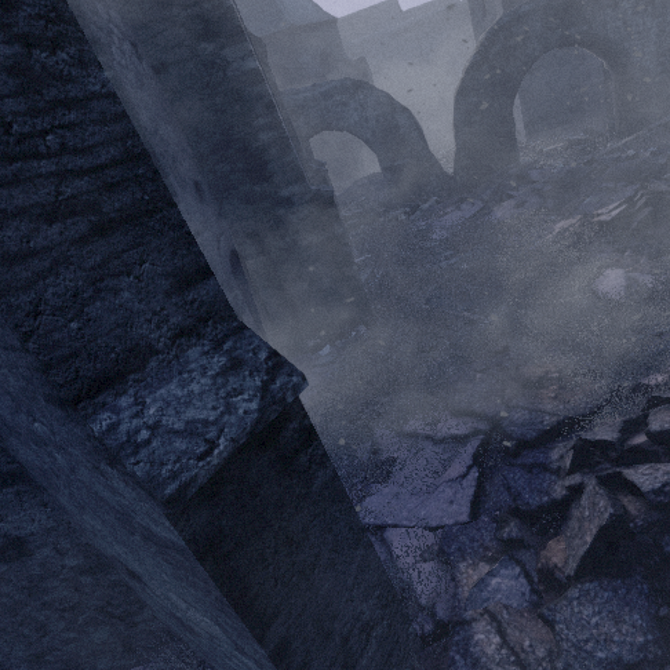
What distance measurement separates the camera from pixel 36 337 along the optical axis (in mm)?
1311

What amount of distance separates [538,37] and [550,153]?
338 cm

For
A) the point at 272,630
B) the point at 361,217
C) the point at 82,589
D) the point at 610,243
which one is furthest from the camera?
the point at 361,217

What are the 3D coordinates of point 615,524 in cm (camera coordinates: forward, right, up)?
(217, 144, -96)

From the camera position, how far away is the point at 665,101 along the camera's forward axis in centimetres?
1014

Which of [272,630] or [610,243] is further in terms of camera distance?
[610,243]

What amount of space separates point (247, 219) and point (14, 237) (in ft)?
16.8

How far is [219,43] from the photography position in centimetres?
529

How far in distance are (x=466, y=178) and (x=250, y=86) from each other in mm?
7530

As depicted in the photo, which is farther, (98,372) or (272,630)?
(272,630)

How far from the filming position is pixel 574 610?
215 centimetres

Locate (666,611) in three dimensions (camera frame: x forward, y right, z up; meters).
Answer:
(2.01, 1.57, -1.31)

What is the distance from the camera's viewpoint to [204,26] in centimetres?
521

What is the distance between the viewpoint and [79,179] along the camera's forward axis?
138 cm

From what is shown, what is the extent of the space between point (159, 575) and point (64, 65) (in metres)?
1.95

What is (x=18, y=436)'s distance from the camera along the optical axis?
6.79ft

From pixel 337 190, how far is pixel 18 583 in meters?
18.5

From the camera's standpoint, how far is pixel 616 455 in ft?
8.36

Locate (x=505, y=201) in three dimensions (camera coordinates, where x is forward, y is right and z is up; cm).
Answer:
(909, 369, 287)

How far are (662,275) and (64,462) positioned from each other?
5.78 meters

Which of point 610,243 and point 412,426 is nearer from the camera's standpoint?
point 412,426

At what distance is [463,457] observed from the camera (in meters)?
3.40

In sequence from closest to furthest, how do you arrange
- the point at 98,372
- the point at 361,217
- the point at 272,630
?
1. the point at 98,372
2. the point at 272,630
3. the point at 361,217
